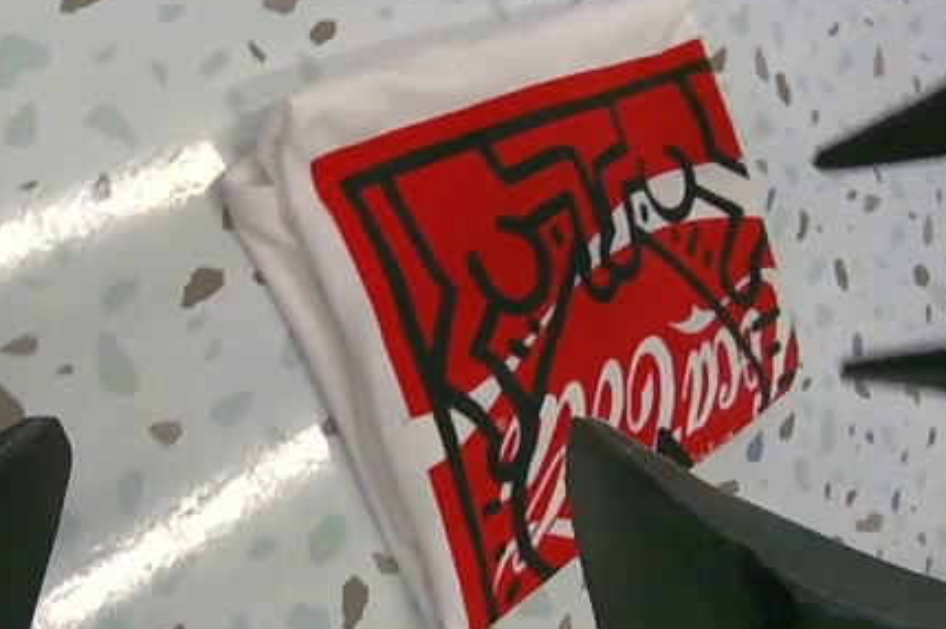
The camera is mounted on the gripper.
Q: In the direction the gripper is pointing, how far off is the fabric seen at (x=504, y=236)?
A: 6.5 inches.
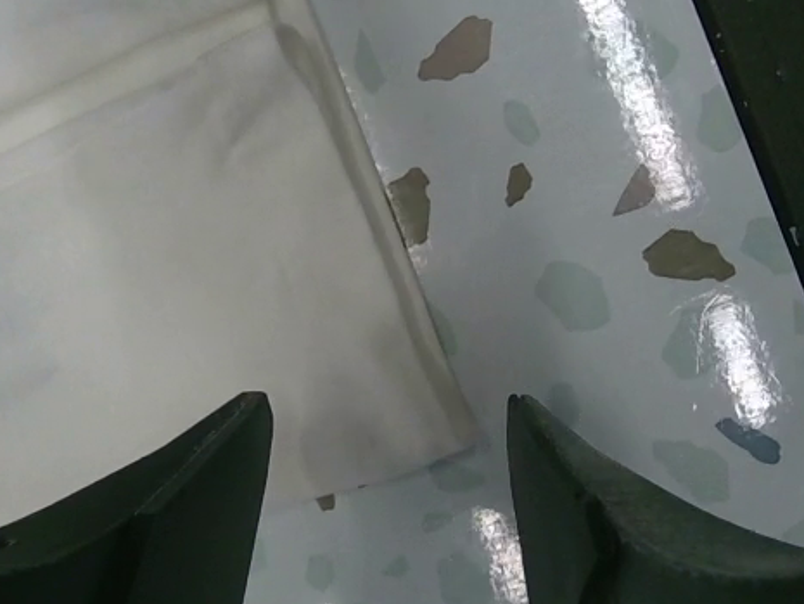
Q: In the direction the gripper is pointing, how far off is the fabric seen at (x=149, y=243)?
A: 2.1 inches.
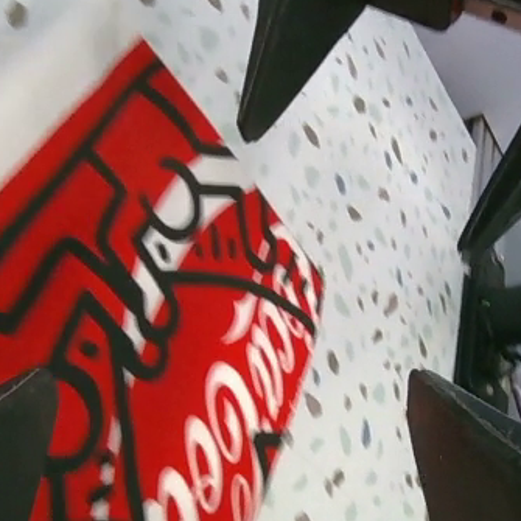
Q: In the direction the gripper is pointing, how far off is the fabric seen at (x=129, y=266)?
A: 3.7 inches.
